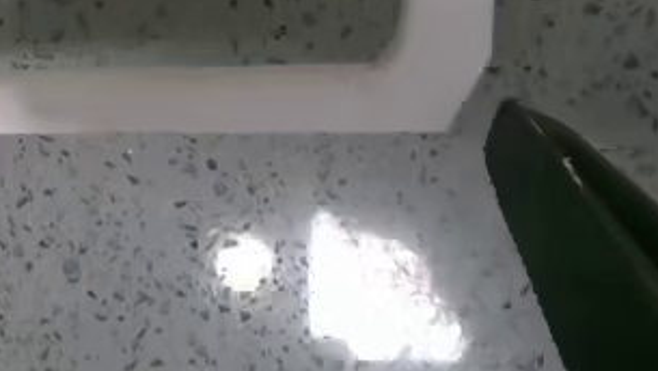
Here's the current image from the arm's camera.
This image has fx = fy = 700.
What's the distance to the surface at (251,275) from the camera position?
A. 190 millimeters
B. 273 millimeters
A

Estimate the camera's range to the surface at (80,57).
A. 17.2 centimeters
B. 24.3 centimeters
A

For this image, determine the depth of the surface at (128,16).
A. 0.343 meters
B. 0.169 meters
B

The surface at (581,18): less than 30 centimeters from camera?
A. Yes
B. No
A

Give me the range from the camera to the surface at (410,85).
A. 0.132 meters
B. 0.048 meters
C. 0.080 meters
A

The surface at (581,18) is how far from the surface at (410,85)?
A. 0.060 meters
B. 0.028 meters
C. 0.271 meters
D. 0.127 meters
A

